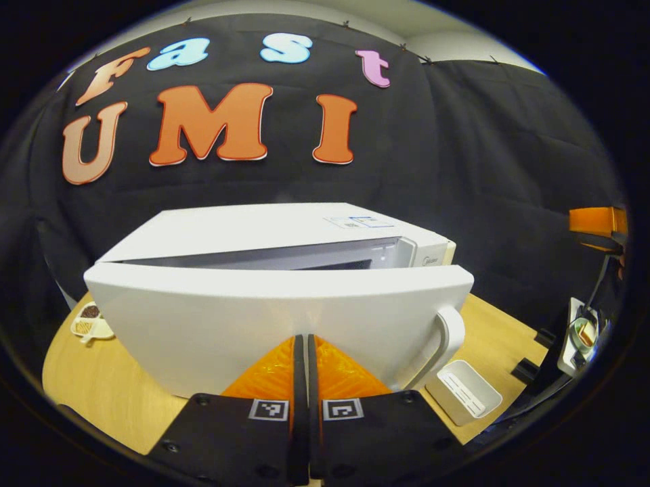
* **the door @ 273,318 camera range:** 12 cm
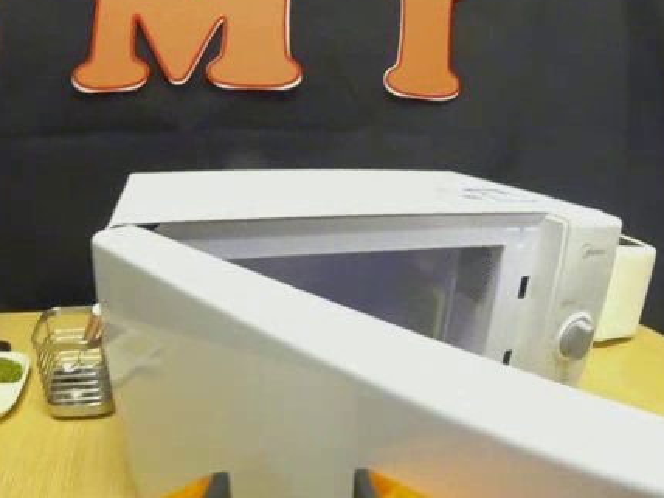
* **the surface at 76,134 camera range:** 70 cm
